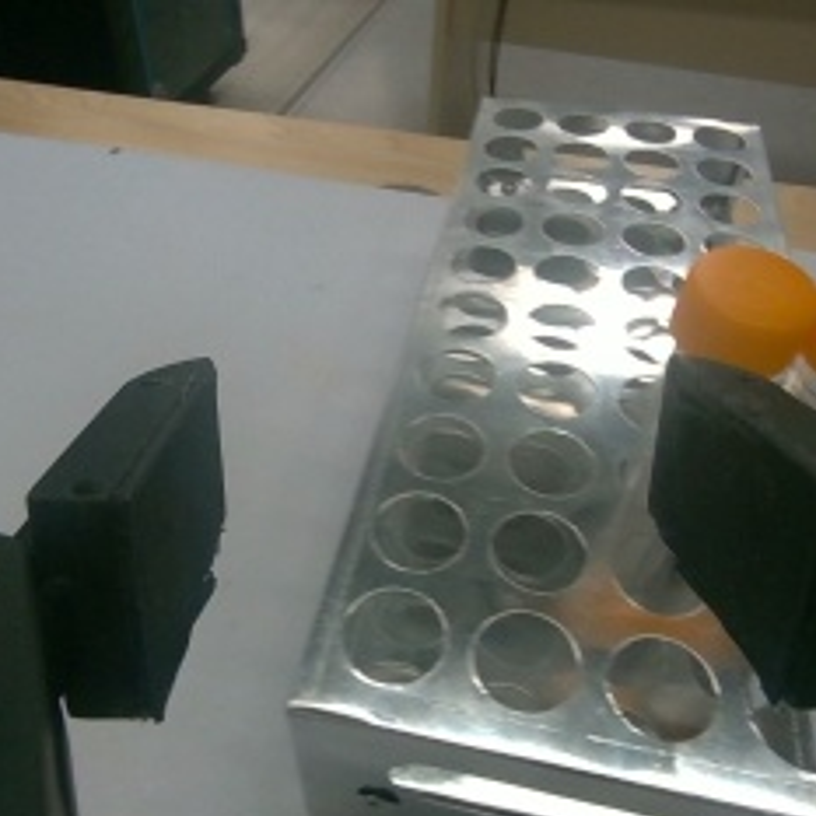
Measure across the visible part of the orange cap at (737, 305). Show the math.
Real size ≈ 1.9 cm
Endpoints: (682, 287), (805, 328)
Size in the image = √((805 − 682)² + (328 − 287)²) = 130 px
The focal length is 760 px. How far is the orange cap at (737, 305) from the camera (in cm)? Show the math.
Depth = focal length × real size / size in the image = 760 × 1.9 / 130 = 11.1 cm
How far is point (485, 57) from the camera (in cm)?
140.5
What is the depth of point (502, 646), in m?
0.136
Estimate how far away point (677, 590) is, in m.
0.143
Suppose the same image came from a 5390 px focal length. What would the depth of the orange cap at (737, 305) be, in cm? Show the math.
Depth = focal length × real size / size in the image = 5390 × 1.9 / 130 = 78.8 cm
